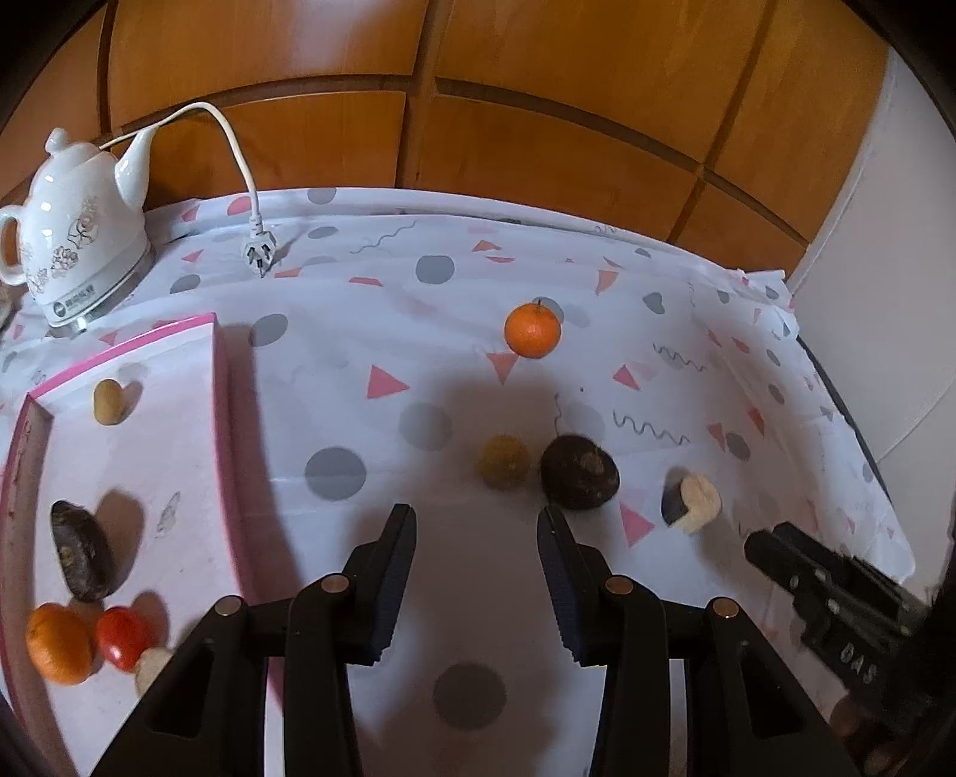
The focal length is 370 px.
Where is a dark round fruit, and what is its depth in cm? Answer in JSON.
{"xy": [579, 471], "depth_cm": 18.2}
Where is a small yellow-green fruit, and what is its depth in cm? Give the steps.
Position in the image: (503, 461)
Edge pixels: (496, 489), (512, 436)
Apparent size = sqrt((512 - 496)**2 + (489 - 436)**2) = 55 px
Real size ~ 2.8 cm
Depth = focal length * real size / apparent size = 370 * 2.8 / 55 = 18.8 cm
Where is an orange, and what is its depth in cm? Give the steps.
Position in the image: (533, 329)
Edge pixels: (503, 328), (561, 328)
Apparent size = 561 - 503 = 58 px
Real size ~ 4.0 cm
Depth = focal length * real size / apparent size = 370 * 4.0 / 58 = 25.5 cm
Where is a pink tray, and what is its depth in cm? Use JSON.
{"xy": [169, 439], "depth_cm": 15.3}
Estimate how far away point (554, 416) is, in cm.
23.0
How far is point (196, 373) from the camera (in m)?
0.18
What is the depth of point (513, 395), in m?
0.23
